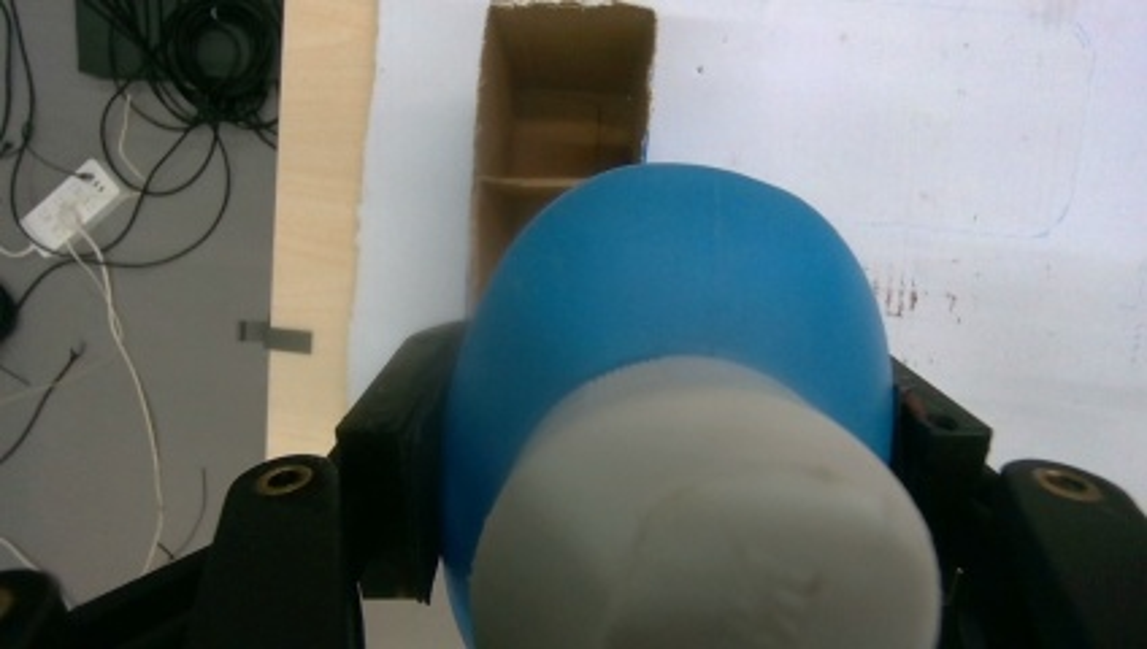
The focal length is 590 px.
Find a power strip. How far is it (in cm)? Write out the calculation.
Pixel: (82, 204)
Endpoints: (55, 187), (91, 227)
Span in the image = √((91 - 55)² + (227 - 187)²) = 54 px
True span ≈ 10.4 cm
Distance from the camera = focal length · true span / span in the image = 590 · 10.4 / 54 = 113.6 cm
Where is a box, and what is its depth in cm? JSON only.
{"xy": [561, 106], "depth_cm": 48.8}
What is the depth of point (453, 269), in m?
0.519
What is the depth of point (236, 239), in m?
1.187
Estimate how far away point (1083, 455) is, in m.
0.513
